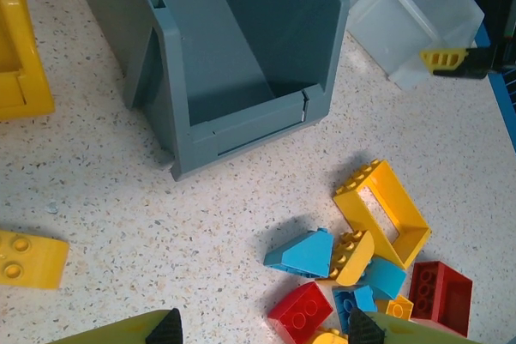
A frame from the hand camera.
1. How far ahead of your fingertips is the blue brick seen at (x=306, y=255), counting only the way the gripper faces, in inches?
6.5
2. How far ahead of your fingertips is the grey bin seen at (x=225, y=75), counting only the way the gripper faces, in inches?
10.6
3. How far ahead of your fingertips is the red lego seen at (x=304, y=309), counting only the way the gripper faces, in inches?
5.7
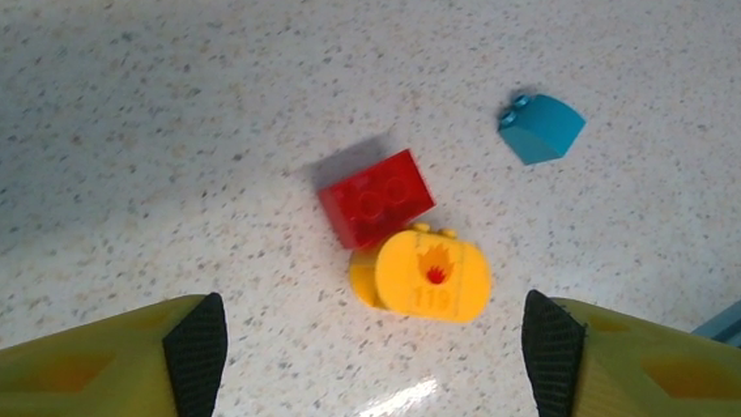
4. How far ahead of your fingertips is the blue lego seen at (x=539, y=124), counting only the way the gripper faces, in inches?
7.8
